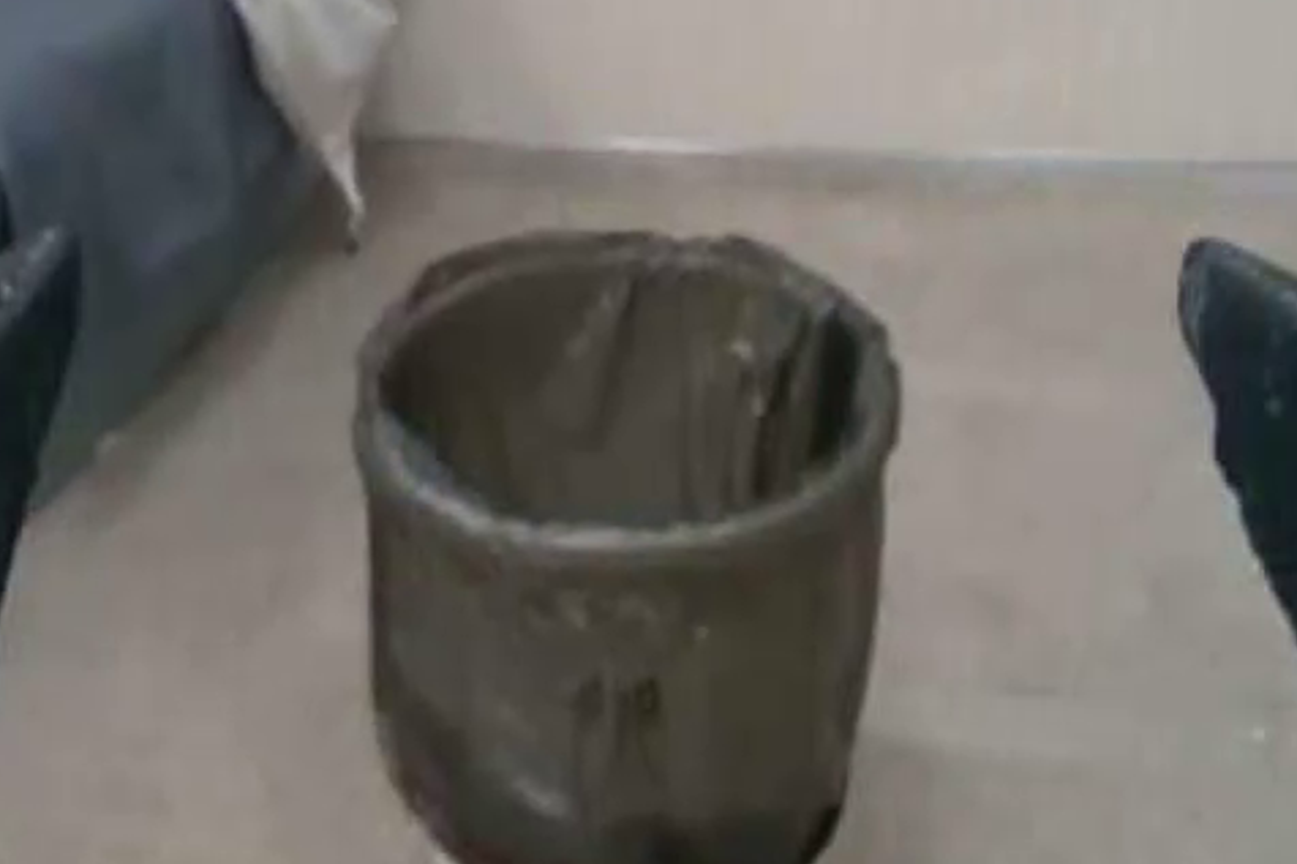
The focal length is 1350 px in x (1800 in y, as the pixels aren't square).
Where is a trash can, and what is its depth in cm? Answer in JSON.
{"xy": [619, 437], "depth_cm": 75.9}
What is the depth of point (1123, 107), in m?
1.533
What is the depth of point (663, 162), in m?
1.616
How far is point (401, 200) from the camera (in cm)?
155.3
